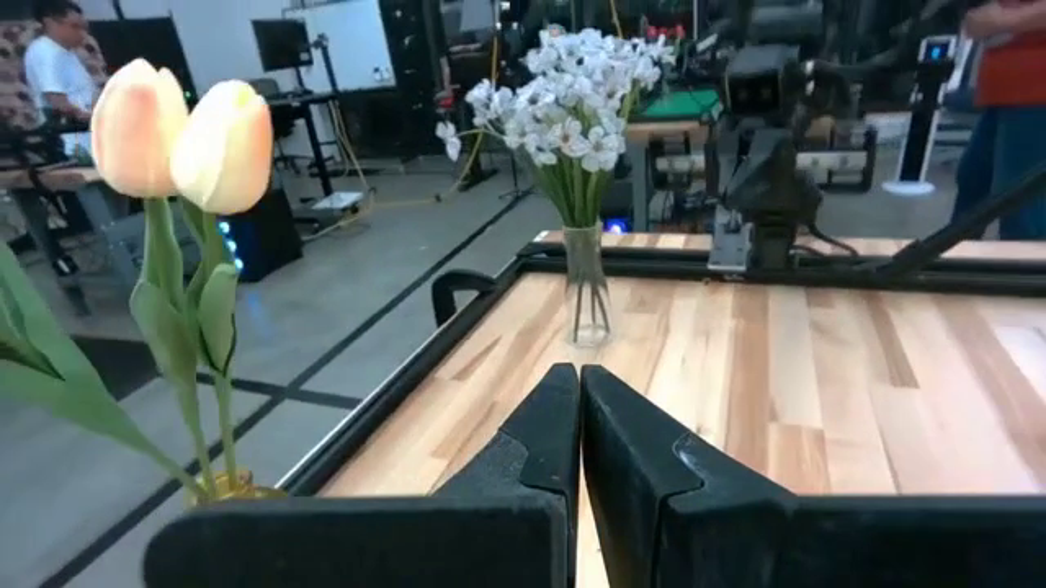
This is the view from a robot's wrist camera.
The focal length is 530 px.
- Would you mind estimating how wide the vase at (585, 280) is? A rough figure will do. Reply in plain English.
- The true width of the vase at (585, 280) is 5 centimetres.
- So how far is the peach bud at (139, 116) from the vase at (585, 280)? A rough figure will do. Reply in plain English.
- The peach bud at (139, 116) and the vase at (585, 280) sit about 48 centimetres from each other.
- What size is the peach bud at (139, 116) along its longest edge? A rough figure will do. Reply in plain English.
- The estimate for the length of the peach bud at (139, 116) is 5 centimetres.
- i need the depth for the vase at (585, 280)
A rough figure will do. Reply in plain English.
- The image puts the vase at (585, 280) at a depth of 62 centimetres.
